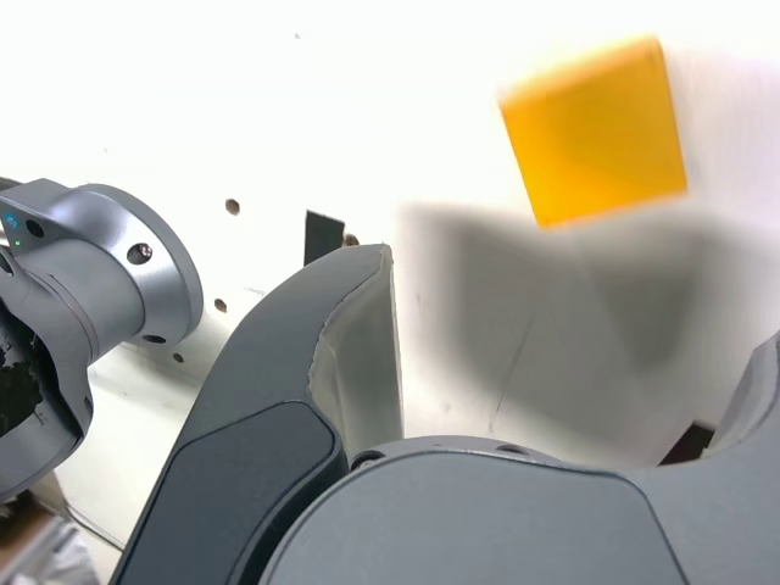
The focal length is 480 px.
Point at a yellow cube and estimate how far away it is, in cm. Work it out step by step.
Position in the image: (591, 128)
Edges: (578, 66), (613, 208)
Apparent size = √((613 - 578)² + (208 - 66)²) = 146 px
Actual size ≈ 3.9 cm
Depth = focal length × actual size / apparent size = 480 × 3.9 / 146 = 12.8 cm
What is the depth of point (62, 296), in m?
0.223
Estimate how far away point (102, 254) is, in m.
0.248
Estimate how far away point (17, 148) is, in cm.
26.9
